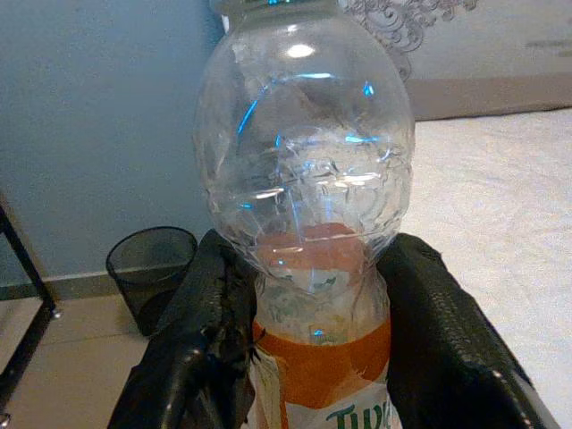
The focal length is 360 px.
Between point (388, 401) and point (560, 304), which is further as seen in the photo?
point (560, 304)

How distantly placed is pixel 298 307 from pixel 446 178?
566 millimetres

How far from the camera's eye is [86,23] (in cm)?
85.3

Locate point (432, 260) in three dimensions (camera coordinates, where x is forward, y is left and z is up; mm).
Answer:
(76, -31, -11)

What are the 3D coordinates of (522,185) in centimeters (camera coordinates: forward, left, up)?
(54.1, -35.7, 3.8)

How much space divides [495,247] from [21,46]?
108.4 cm

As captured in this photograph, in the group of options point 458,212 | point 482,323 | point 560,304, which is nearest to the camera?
point 482,323

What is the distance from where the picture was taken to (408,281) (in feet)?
0.23

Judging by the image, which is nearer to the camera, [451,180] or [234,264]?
[234,264]

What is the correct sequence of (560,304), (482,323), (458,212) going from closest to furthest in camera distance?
(482,323)
(560,304)
(458,212)

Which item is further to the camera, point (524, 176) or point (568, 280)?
point (524, 176)

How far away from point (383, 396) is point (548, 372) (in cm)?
30.9

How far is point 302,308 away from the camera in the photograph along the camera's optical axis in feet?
0.23

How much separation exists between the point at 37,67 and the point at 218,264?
1076 millimetres

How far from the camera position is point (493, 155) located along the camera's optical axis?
0.64 m

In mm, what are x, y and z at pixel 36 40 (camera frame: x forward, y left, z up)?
(860, 603, 409)

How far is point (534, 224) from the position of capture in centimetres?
45.8

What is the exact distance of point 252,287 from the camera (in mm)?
76

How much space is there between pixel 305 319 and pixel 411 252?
0.03 metres

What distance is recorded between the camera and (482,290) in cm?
37.6

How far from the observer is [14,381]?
921 millimetres

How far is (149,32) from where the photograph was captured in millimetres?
869

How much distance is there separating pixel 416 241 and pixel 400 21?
30.97 inches
